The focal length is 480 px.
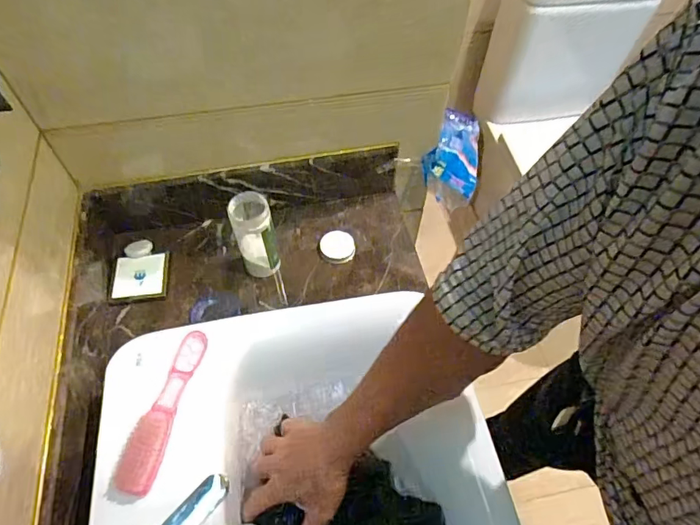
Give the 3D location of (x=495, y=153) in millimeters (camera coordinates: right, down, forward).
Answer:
(463, -348, 1539)

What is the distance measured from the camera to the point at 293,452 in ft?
1.83

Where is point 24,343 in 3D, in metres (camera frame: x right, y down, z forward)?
(-0.377, 0.094, 0.555)

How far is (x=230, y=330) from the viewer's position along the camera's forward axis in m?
0.63

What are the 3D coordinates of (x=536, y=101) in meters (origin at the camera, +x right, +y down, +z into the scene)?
(0.580, -0.500, 1.500)

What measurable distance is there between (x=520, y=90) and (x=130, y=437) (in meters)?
1.39

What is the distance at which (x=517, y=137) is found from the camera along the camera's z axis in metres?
1.39

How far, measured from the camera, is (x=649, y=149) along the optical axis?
25.2 cm

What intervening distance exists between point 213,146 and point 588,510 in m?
1.23

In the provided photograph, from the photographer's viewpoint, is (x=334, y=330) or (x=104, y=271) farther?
(x=104, y=271)

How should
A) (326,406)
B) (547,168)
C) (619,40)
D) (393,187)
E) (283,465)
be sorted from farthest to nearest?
1. (619,40)
2. (393,187)
3. (326,406)
4. (283,465)
5. (547,168)

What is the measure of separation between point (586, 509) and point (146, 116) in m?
1.32

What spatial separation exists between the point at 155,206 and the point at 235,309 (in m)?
0.22

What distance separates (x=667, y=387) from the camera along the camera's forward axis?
306mm

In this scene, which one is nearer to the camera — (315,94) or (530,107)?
(315,94)

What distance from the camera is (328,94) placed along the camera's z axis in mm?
721

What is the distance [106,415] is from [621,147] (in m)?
0.59

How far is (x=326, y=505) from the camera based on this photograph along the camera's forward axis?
0.52m

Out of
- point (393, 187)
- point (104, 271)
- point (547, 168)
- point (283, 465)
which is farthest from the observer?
point (393, 187)

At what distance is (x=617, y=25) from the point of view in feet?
4.35

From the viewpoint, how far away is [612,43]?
136.7cm

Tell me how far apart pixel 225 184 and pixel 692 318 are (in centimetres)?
69.3
